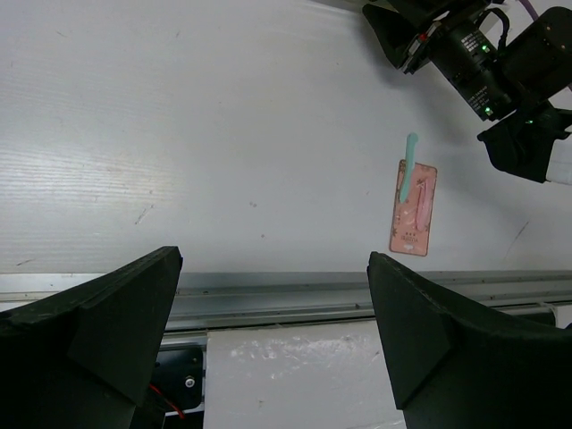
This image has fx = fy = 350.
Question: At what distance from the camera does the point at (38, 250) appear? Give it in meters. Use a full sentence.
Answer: The point at (38, 250) appears at a camera distance of 0.350 meters.

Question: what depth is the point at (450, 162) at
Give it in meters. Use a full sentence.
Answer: Looking through the camera, the point at (450, 162) is about 0.539 meters away.

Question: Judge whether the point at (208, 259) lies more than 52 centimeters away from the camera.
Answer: Nope.

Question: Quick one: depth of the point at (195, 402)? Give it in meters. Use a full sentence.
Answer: The estimated depth of the point at (195, 402) from the camera is 0.399 meters.

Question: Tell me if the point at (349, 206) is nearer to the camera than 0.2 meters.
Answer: Nope.

